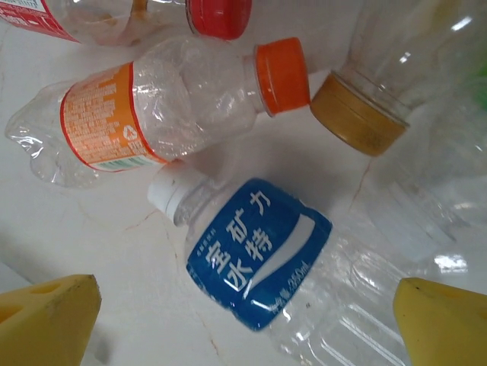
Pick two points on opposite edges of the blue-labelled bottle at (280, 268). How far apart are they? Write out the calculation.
Actual size ≈ 6.6 cm
Edge pixels: (245, 325), (317, 211)
Size in pixels = sqrt((317 - 245)^2 + (325 - 211)^2) = 135 px
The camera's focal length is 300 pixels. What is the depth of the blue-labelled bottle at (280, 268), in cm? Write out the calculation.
Distance from the camera = focal length * actual size / size in pixels = 300 * 6.6 / 135 = 14.7 cm
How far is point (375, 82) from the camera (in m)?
0.113
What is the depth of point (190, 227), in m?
0.160
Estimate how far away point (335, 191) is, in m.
0.166
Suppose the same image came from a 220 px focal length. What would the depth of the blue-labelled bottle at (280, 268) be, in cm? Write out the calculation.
Distance from the camera = focal length * actual size / size in pixels = 220 * 6.6 / 135 = 10.8 cm
